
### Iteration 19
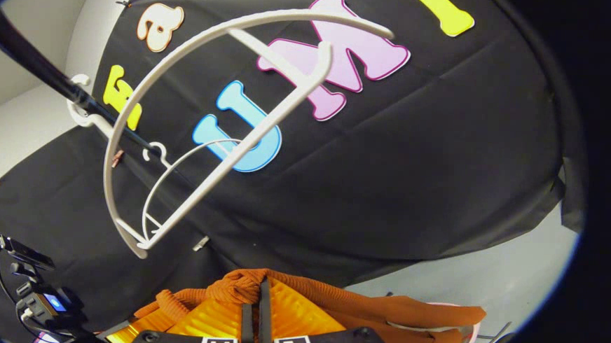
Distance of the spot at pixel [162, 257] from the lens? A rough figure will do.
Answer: 96 cm.
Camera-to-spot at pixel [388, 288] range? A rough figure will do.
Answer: 112 cm.
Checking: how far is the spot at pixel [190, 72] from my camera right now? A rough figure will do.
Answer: 66 cm.

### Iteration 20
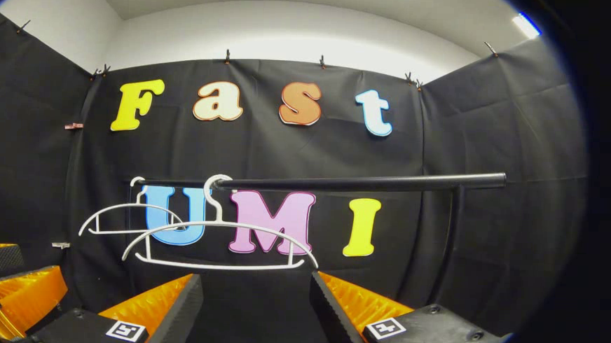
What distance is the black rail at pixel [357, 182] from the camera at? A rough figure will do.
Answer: 25 cm.
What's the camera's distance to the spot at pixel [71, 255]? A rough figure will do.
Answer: 55 cm.
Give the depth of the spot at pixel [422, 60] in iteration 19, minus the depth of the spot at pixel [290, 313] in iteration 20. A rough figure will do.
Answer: -39 cm.
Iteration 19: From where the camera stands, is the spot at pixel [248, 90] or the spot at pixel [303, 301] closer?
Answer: The spot at pixel [303, 301].
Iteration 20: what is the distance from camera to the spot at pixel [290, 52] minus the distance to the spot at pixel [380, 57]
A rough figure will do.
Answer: -26 cm.
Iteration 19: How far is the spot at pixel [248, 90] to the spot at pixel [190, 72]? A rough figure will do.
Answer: 24 cm.
